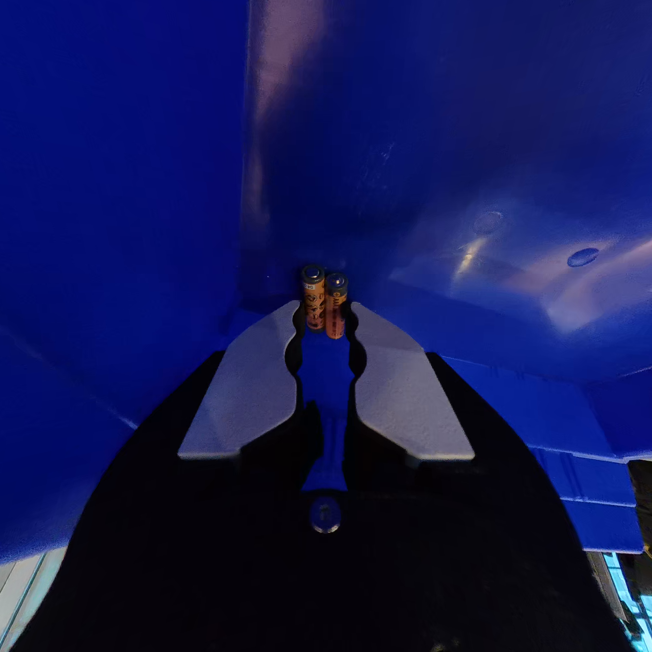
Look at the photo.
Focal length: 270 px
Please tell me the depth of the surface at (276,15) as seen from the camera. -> 6.1cm from the camera.
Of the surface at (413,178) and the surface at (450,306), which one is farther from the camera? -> That would be the surface at (450,306).
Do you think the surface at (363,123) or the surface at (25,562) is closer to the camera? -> The surface at (363,123).
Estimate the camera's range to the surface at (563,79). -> About 6.6cm from the camera.
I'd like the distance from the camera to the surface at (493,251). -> The camera is 11.0cm from the surface at (493,251).
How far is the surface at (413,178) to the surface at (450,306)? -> It's about 7.4cm.
